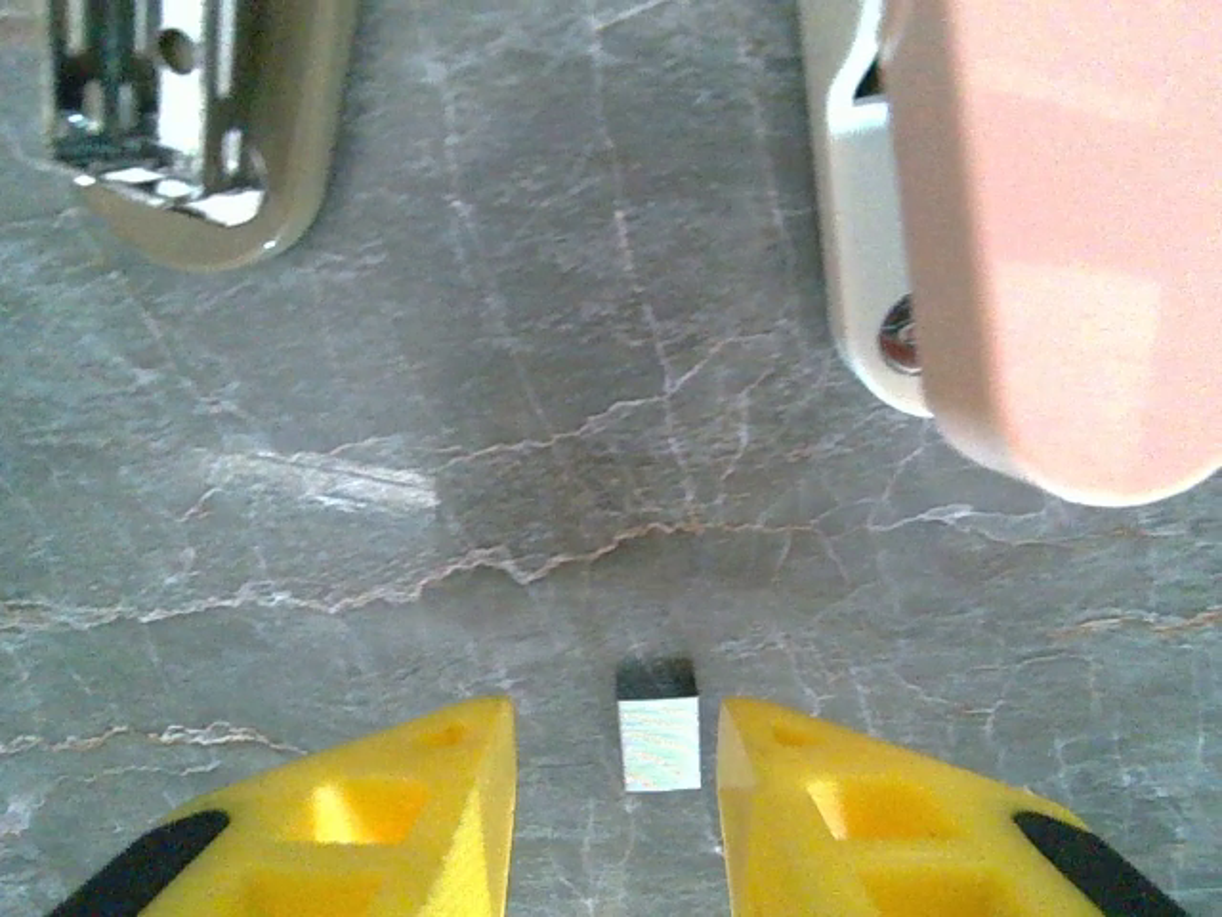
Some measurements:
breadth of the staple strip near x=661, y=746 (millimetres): 12
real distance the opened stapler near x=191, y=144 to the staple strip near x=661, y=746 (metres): 0.100
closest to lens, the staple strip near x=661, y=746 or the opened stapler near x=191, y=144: opened stapler
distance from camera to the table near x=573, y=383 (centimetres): 9.9
